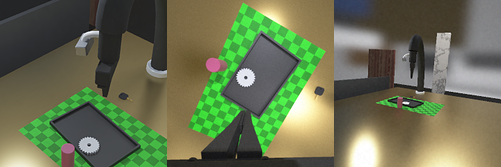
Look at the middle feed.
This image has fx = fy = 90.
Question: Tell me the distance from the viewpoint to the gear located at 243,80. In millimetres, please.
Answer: Roughly 285 millimeters from the viewpoint.

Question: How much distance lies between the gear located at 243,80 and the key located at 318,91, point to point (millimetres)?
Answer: approx 243 millimeters

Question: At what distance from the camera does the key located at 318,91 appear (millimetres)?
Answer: About 288 millimeters.

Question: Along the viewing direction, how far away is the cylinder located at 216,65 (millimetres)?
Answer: Somewhere near 229 millimeters.

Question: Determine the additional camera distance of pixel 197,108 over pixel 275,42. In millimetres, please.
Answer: Approximately 56 millimeters.

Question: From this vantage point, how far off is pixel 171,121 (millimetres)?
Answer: 329 millimeters, roughly.

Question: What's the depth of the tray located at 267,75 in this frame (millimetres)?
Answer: The camera is 287 millimeters from the tray located at 267,75.

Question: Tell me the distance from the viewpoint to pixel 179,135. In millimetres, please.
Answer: 337 millimeters from the camera.

